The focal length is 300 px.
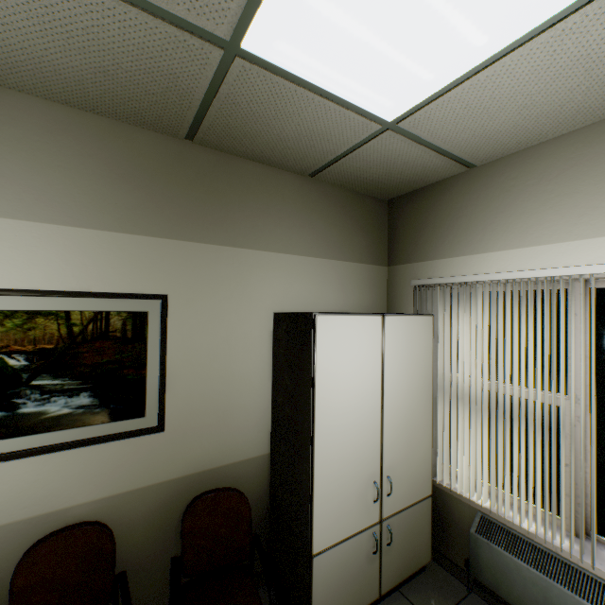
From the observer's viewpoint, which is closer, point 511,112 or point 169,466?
point 511,112

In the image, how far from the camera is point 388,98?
1627 millimetres

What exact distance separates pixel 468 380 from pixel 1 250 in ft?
10.2

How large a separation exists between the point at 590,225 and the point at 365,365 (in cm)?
161

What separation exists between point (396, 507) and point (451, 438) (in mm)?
676

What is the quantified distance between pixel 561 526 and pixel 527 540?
0.30 metres

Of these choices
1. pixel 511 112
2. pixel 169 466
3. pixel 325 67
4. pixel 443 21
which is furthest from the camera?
pixel 169 466

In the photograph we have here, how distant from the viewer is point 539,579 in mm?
1886

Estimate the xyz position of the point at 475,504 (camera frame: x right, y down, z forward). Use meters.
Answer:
(1.28, 1.50, 2.25)

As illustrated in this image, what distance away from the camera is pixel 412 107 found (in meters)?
1.71

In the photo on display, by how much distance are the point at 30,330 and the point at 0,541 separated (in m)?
1.10

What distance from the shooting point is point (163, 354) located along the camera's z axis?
197 cm

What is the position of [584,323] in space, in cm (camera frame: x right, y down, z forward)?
(182, 14, 196)

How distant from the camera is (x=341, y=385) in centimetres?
199

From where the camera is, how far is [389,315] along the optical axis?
7.35 ft

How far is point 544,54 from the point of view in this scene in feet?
4.36

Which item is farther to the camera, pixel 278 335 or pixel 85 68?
pixel 278 335

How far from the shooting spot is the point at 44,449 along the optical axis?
5.41 feet

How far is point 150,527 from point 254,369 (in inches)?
46.6

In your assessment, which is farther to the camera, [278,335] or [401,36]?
[278,335]

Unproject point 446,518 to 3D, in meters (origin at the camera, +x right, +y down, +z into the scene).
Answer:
(1.21, 1.81, 2.54)

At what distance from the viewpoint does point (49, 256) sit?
5.54 feet

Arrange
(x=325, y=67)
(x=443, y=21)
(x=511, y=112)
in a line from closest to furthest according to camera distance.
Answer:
(x=443, y=21), (x=325, y=67), (x=511, y=112)
